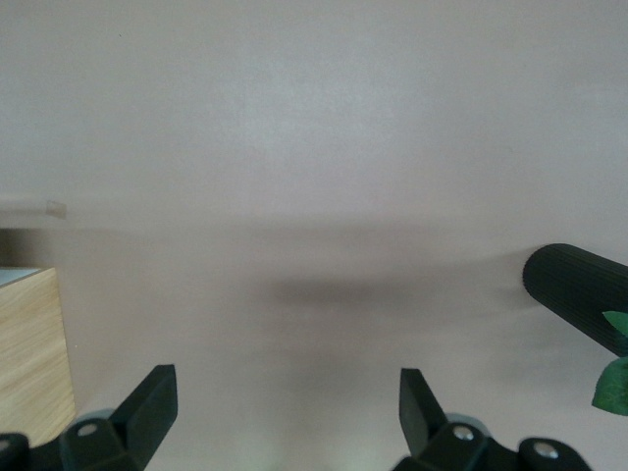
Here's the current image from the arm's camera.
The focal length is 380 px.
Prompt: In the direction the gripper is pointing, how far off is the dark cylinder?
Options: 0.282 metres | 0.152 metres | 0.082 metres
Response: 0.282 metres

Prompt: To get my fingers lined up with the dark cylinder, which way and how far do I move sideways?
Options: right: 0.322 metres | left: 0.322 metres
Response: right: 0.322 metres

